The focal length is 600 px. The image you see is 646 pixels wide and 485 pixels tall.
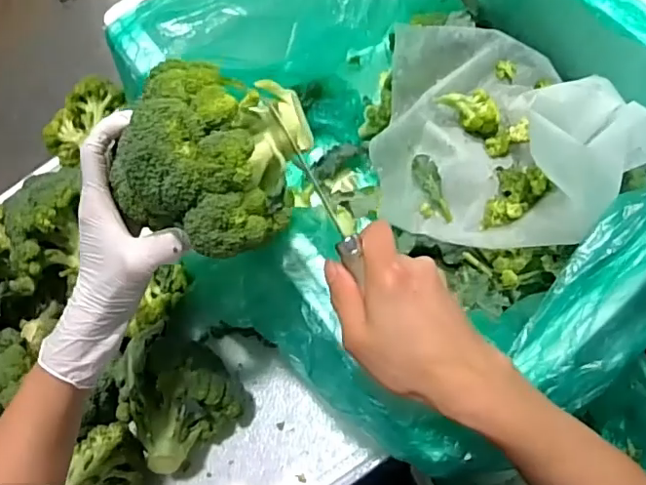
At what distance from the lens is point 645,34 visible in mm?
490

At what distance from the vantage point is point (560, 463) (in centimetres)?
31.2

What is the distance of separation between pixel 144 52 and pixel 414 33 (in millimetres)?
282

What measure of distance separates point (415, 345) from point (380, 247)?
2.53 inches

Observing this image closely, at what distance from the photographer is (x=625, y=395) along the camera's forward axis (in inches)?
45.10

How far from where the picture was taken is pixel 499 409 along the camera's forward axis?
1.050ft

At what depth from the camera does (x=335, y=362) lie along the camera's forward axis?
0.427 metres

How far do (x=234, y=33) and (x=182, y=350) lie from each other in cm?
32.2

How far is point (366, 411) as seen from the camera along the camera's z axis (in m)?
0.419

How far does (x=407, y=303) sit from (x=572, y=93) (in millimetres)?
259

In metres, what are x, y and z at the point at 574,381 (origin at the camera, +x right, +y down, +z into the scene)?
(0.181, 0.102, 0.396)

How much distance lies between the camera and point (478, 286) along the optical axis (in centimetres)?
51.5

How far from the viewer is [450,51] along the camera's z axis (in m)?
0.604

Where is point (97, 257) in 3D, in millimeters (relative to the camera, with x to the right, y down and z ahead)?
(-149, 12, 378)

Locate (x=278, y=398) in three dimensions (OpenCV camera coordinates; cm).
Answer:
(-4.5, 16.7, 62.6)

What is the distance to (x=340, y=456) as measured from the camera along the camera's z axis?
589 millimetres
